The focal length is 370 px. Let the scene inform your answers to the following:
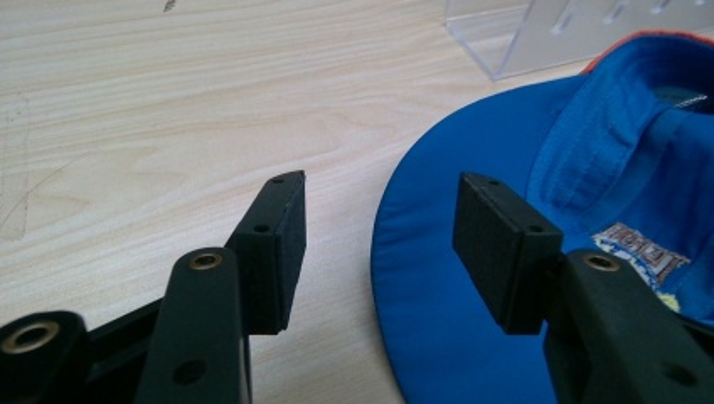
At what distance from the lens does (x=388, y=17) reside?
9.79 inches

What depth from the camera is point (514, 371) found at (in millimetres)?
129

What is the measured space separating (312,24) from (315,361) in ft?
0.671

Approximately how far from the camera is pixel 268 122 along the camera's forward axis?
18.9 cm

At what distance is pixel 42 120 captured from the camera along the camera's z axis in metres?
0.179

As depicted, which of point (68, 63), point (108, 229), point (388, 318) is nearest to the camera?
point (388, 318)

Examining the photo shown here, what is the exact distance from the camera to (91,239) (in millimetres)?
148

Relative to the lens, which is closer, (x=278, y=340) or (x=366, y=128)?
(x=278, y=340)

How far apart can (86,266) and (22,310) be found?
2.3cm

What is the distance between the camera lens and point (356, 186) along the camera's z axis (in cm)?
17.2

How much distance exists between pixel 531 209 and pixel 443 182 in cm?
5.3

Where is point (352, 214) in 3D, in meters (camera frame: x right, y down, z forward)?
(-0.002, 0.005, 0.163)

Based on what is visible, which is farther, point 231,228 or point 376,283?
point 231,228

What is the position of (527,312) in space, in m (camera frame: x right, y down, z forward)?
(0.038, 0.024, 0.081)

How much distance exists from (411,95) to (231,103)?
9.9 cm

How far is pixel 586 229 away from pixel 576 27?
4.74 inches

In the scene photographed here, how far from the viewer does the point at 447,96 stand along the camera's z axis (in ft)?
0.690

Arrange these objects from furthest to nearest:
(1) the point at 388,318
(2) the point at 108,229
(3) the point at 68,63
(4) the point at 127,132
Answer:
1. (3) the point at 68,63
2. (4) the point at 127,132
3. (2) the point at 108,229
4. (1) the point at 388,318

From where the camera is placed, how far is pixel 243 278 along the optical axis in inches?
3.06

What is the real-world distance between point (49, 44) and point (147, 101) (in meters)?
0.079

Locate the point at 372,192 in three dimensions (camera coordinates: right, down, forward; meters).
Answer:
(0.007, -0.004, 0.170)

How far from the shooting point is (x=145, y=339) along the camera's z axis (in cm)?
6.7
